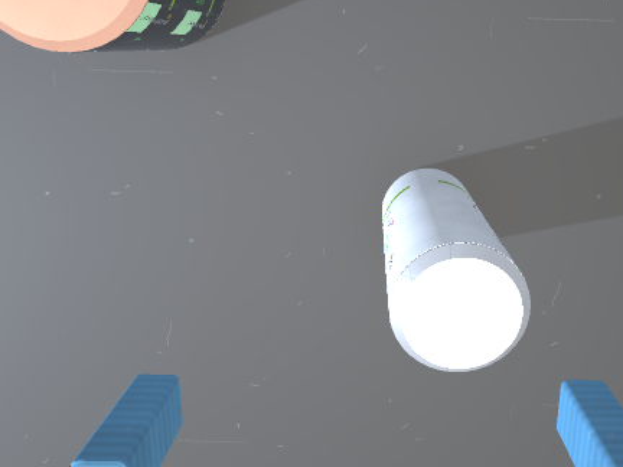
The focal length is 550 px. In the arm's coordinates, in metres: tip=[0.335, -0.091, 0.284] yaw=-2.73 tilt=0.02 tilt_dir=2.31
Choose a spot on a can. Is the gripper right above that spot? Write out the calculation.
Can: pixel (449, 276)
Where the gripper would land: (369, 185)
Gap right in the image ≈ 0.029 m
Gap up in the image ≈ 0.001 m
Image right, in the arm's axes = (cos(yaw), sin(yaw)) = (cos(-2.73), sin(-2.73)) = (-0.916, -0.400)
Image up, in the arm's axes = (-sin(yaw), cos(yaw)) = (0.400, -0.916)
Move = gap right × image right + gap up × image up = 0.029 × (-0.916, -0.400) + 0.001 × (0.400, -0.916) = (-0.026, -0.013) m
Goal = tip + move = (0.335, -0.091) + (-0.026, -0.013) = (0.309, -0.104) m
Distance to move = √((-0.026)² + (-0.013)²) = 0.029 m
Lined up (within 0.02 m)? 0.029 ≥ 0.02, so no
